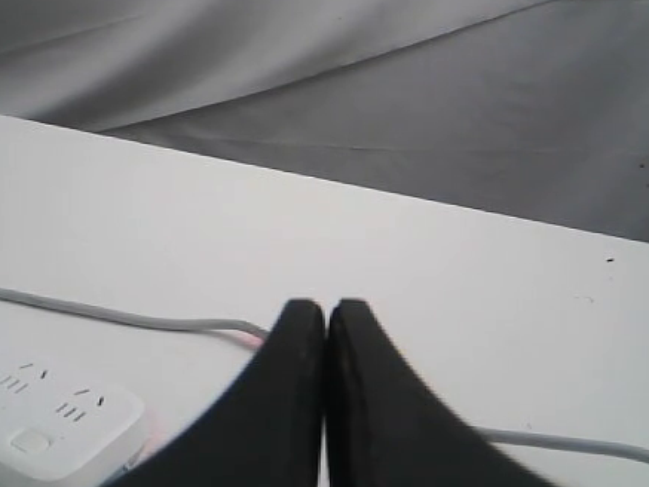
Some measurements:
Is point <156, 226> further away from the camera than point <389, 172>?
no

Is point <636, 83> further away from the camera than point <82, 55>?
no

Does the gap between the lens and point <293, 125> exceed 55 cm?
yes

